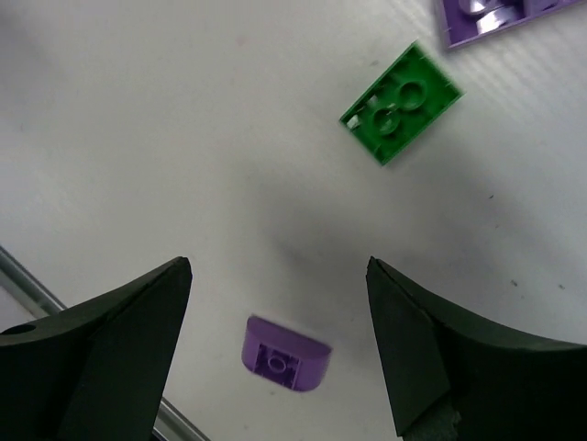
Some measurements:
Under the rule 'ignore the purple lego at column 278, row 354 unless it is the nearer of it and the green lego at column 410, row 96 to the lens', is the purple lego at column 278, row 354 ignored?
Yes
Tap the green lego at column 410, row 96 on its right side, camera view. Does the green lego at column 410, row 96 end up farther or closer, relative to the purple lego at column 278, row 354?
Closer
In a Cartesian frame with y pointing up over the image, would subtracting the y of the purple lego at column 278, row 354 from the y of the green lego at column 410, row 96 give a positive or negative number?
Positive
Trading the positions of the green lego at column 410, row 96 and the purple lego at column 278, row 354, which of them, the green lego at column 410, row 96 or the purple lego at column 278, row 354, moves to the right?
The purple lego
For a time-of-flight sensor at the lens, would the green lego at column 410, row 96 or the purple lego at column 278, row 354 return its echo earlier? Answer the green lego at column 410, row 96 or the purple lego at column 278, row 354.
The green lego
